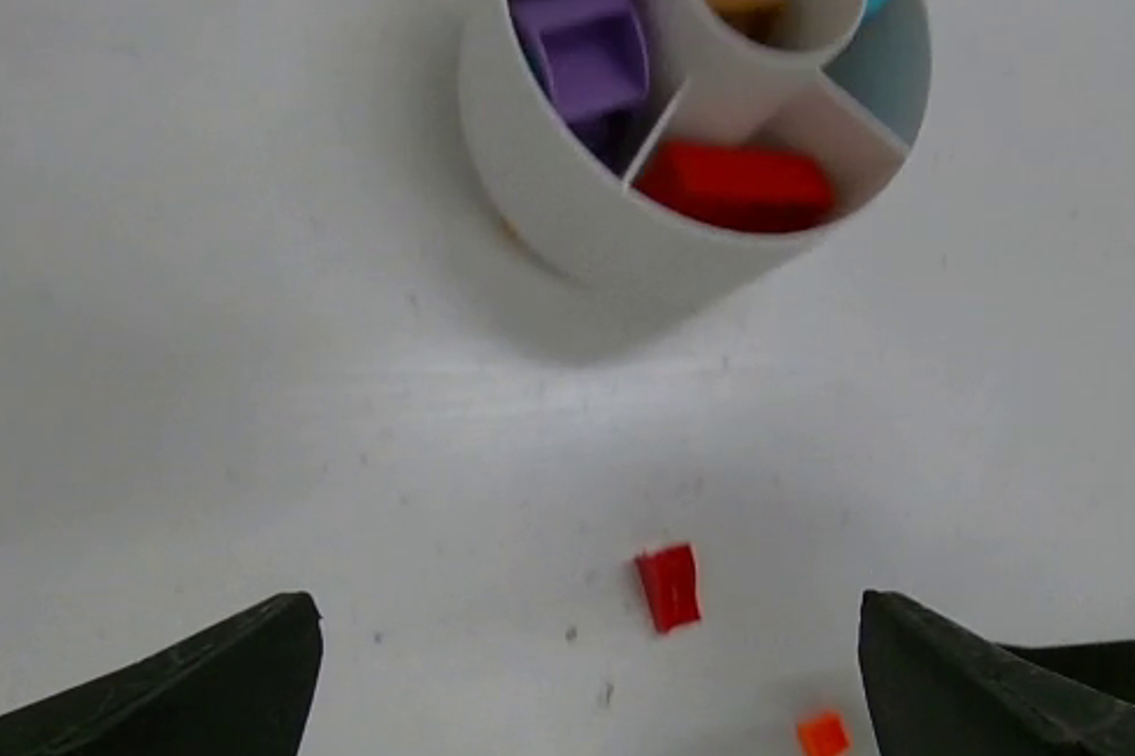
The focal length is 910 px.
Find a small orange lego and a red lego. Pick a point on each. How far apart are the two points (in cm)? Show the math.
Small orange lego: pixel (826, 738), depth ≈ 37.0 cm
Red lego: pixel (666, 571), depth ≈ 34.3 cm
Gap in the image plane ≈ 9.7 cm
Depth gap = 37.0 - 34.3 = 2.7 cm
Distance = √(gap in the image plane² + depth gap²) = √(9.7² + 2.7²) = 10.1 cm
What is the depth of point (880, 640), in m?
0.139
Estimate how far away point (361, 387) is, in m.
0.325
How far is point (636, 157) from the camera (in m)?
0.267
